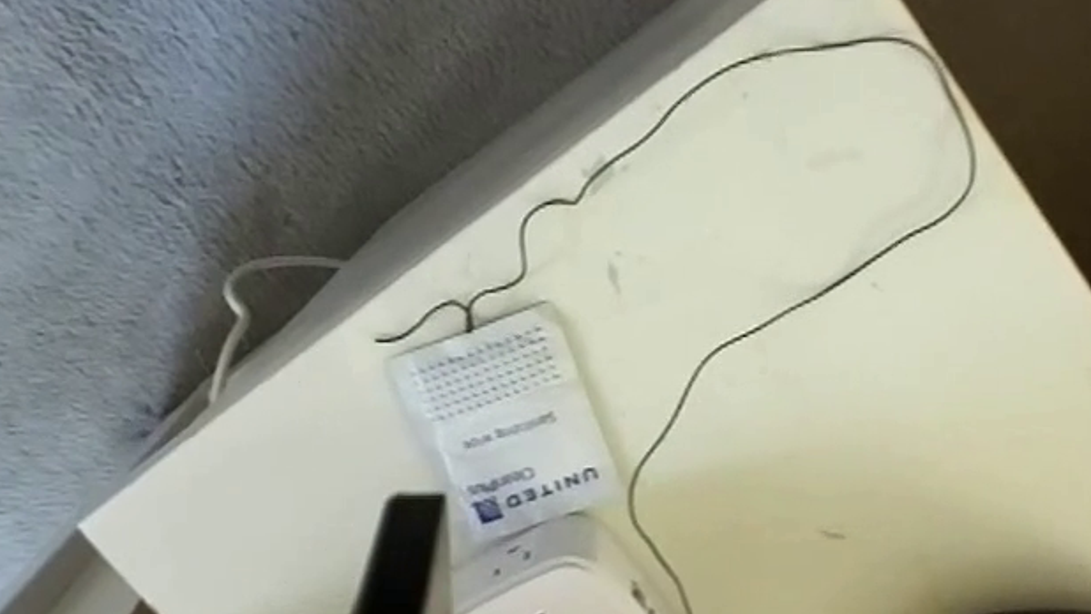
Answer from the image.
Determine whether the paper is narrower than 15 centimeters. True or false?
True
what depth is the white nightstand at
In centimetres, please.
48.2
